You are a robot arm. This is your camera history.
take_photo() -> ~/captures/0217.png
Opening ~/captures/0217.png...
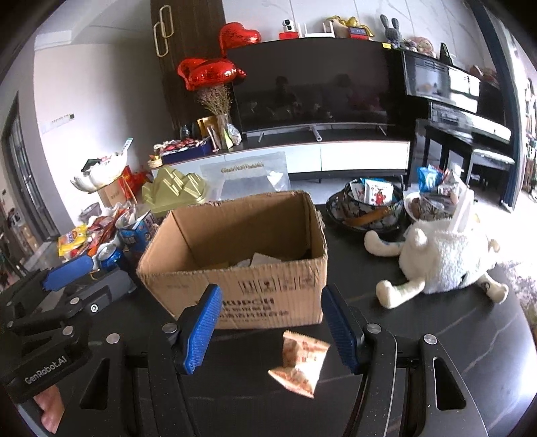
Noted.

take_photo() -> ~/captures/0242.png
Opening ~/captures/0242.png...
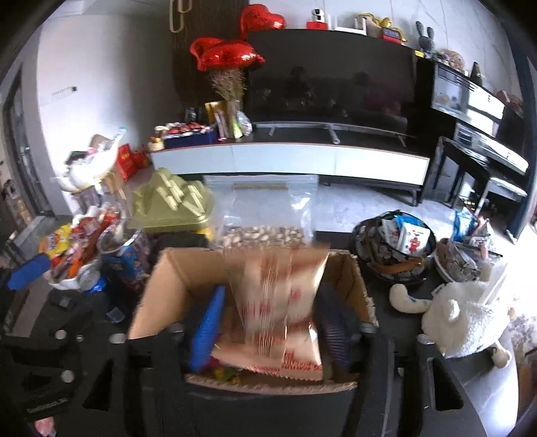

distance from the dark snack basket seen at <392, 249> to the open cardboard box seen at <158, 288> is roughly 37.8 centimetres
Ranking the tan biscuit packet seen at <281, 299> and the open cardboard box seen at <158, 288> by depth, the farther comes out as the open cardboard box.
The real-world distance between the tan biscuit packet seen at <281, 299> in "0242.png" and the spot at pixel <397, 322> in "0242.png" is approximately 31.0 centimetres.
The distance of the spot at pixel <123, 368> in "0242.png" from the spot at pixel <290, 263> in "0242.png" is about 9.7 centimetres.
